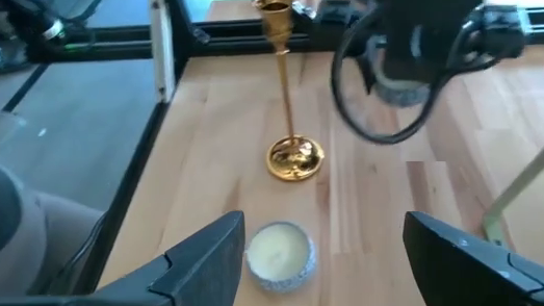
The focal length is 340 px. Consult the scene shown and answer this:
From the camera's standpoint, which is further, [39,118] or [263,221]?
[39,118]

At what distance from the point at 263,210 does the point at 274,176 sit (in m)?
0.046

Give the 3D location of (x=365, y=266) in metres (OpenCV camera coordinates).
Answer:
(0.089, 0.108, 0.307)

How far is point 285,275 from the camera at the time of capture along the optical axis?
0.930ft

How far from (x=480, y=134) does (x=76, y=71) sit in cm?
220.7

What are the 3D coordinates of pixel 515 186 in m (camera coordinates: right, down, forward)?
(0.210, 0.029, 0.272)

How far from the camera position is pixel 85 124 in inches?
67.76

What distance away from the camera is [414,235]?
0.310 feet

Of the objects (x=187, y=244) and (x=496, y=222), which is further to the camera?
(x=496, y=222)

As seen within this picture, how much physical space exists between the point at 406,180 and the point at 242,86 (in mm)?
268

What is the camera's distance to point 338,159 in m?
0.392

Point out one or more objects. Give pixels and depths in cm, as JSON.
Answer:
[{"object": "gold candlestick holder", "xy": [292, 155], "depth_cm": 39.1}]

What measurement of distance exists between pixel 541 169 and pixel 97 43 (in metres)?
0.648

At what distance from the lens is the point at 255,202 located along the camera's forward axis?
0.371 m

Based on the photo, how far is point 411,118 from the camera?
0.418m

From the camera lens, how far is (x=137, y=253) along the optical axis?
1.154 ft

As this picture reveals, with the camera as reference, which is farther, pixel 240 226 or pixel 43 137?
pixel 43 137

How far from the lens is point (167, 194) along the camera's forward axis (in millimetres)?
394
